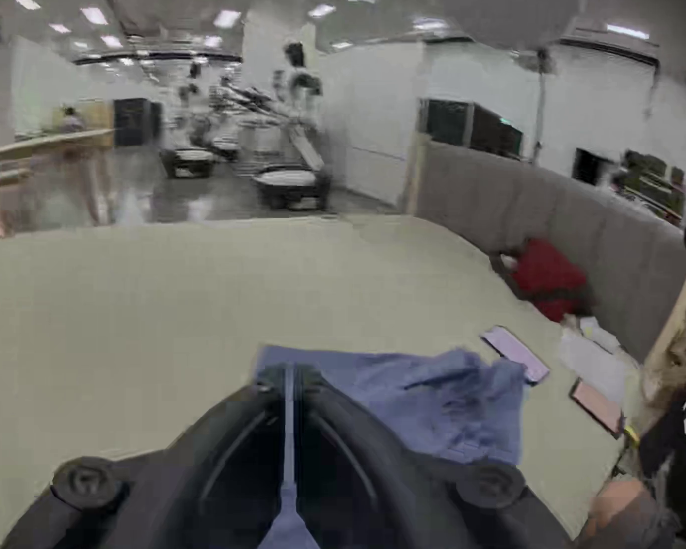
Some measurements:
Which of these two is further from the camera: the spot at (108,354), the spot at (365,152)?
The spot at (365,152).
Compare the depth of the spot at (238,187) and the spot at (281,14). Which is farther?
The spot at (281,14).
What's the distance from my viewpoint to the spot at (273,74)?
4.55 m.
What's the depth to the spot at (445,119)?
3.70 m.
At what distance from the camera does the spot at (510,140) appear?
4.04 m.
